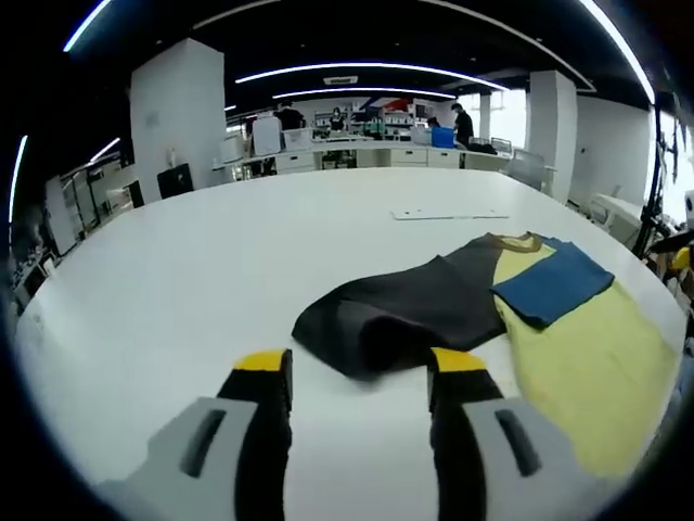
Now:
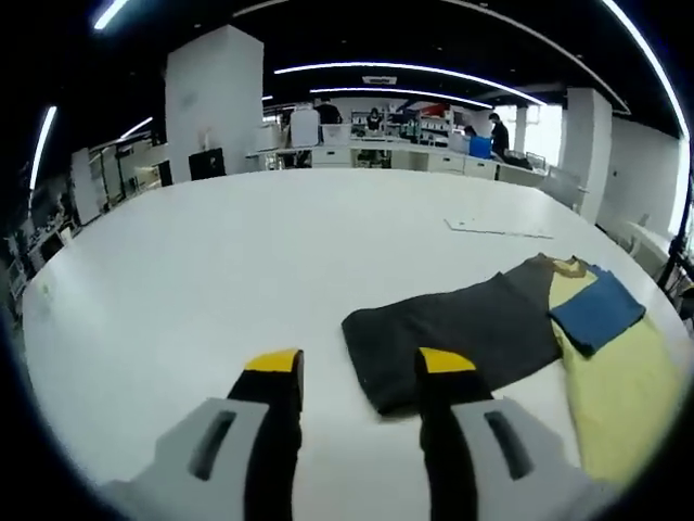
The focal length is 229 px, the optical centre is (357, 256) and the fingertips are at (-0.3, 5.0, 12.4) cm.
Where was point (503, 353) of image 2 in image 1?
[438, 330]
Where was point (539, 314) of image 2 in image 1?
[480, 291]
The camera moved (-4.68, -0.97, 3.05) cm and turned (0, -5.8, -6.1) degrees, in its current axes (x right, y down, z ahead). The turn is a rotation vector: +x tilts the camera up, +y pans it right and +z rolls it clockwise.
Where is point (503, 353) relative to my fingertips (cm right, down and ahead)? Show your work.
In image 1: (438, 330)
Lens distortion: too large to triangulate
Depth by eye ≈ 16.8 cm
Right of the camera ≈ 13.6 cm
Down from the camera ≈ 9.1 cm
Offset = (right, down, depth) - fingertips = (13.6, 9.1, 16.8) - (-0.3, 5.0, 12.4) = (13.9, 4.1, 4.4) cm
Between the fingers? no
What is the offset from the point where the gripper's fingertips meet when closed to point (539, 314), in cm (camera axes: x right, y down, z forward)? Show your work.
In image 1: (480, 291)
Lens distortion: too large to triangulate
Depth by eye ≈ 20.1 cm
Right of the camera ≈ 21.5 cm
Down from the camera ≈ 6.9 cm
Offset = (right, down, depth) - fingertips = (21.5, 6.9, 20.1) - (-0.3, 5.0, 12.4) = (21.8, 1.9, 7.7) cm
Between the fingers? no
